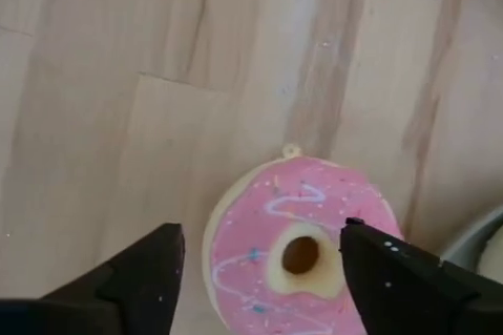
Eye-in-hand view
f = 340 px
Find the gripper displacement, left-right and up-down in the camera view, that aligns it with the pink donut at (301, 259). Round it.
Answer: 0.02 m to the right, 0.02 m down
i need the depth for the pink donut at (301, 259)
Round it.
Answer: about 0.13 m
